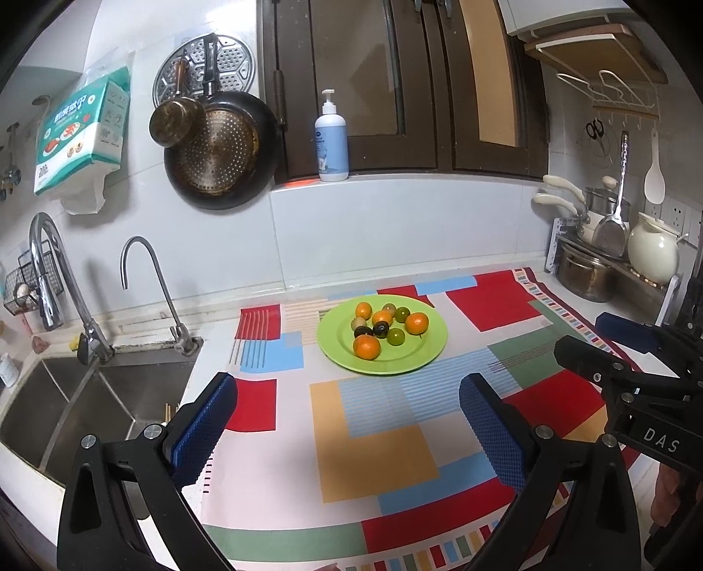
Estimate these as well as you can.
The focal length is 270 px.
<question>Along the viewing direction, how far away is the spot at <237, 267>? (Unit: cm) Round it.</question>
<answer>51 cm.</answer>
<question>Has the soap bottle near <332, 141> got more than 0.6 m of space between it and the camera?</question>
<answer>No.</answer>
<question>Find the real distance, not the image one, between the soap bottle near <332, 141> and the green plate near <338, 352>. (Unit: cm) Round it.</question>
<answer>37 cm.</answer>
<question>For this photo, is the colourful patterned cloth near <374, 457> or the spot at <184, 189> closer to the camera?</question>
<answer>The colourful patterned cloth near <374, 457>.</answer>
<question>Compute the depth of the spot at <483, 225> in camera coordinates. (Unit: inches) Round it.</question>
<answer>22 in.</answer>
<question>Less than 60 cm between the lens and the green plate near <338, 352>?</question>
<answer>Yes.</answer>
